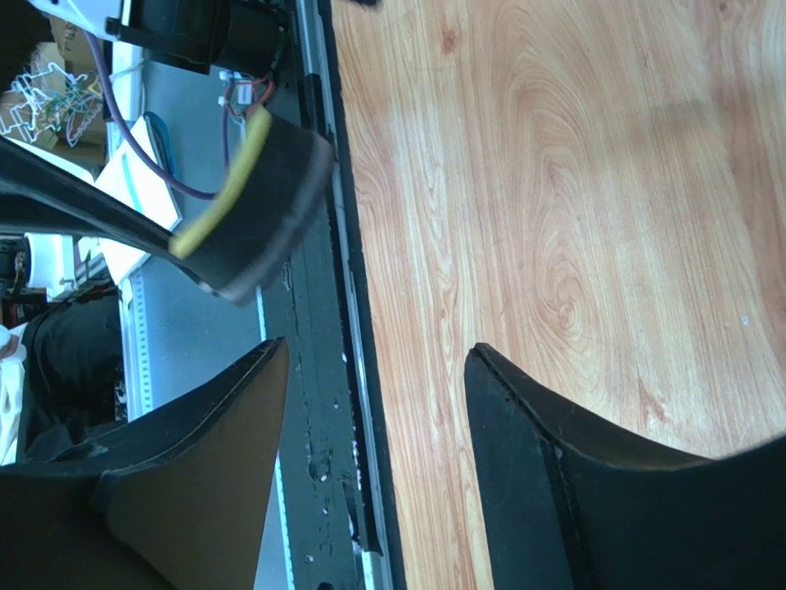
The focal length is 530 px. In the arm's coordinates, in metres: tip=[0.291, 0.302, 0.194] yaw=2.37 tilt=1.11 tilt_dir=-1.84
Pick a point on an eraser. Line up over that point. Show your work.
Eraser: pixel (250, 209)
Where the gripper would land: (620, 328)
Offset right in the picture ≈ 0.021 m (as if seen from straight overhead; perspective puts the point's pixel left of the landing spot)
Offset up in the picture ≈ 0.032 m
Picture right, in the arm's axes = (cos(yaw), sin(yaw)) = (cos(2.37), sin(2.37)) = (-0.717, 0.697)
Picture up, in the arm's axes = (-sin(yaw), cos(yaw)) = (-0.697, -0.717)
Move = offset right × picture right + offset up × picture up = 0.021 × (-0.717, 0.697) + 0.032 × (-0.697, -0.717) = (-0.037, -0.008) m
New position = tip + move = (0.291, 0.302) + (-0.037, -0.008) = (0.254, 0.294) m
Length of the move = √((-0.037)² + (-0.008)²) = 0.038 m
Lined up before the move (within 0.02 m)? 0.038 ≥ 0.02, so no
